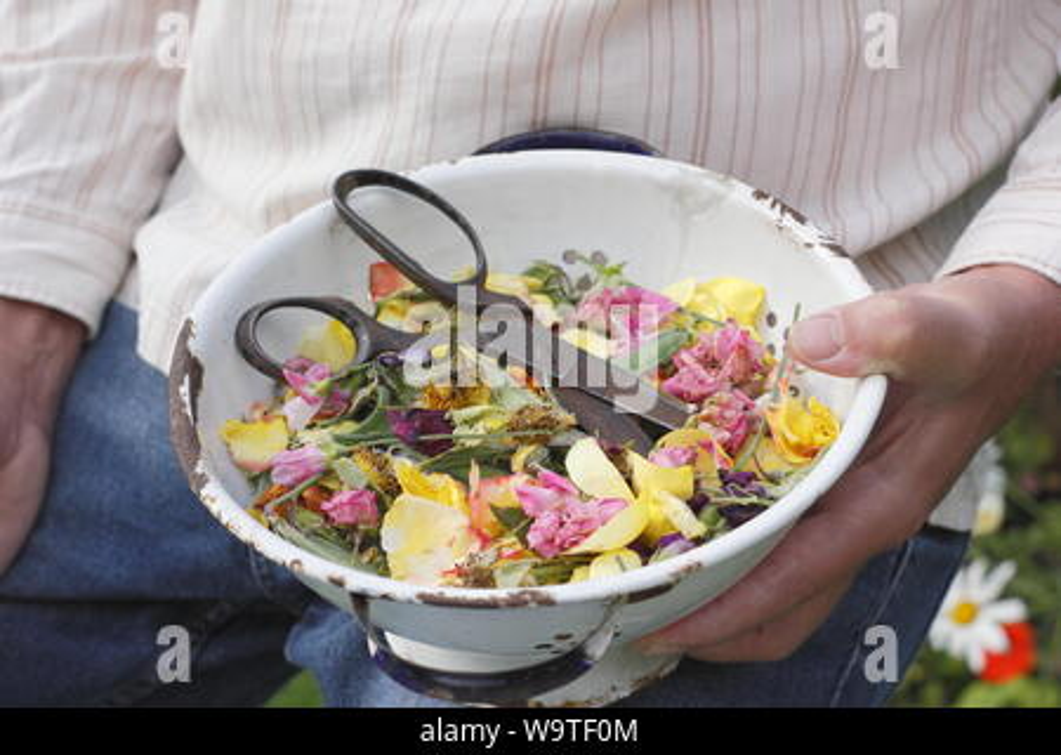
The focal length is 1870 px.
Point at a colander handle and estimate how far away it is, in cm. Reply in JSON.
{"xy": [489, 683], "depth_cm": 70.1}
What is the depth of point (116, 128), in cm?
90.3
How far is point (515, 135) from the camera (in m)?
0.77
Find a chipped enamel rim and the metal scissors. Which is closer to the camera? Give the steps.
Chipped enamel rim: at (581, 591), depth ~ 60.7 cm
Metal scissors: at (491, 312), depth ~ 71.1 cm
Depths: 60.7 < 71.1
Answer: chipped enamel rim
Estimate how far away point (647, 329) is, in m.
0.72
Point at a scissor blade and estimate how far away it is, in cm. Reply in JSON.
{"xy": [581, 371], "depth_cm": 68.7}
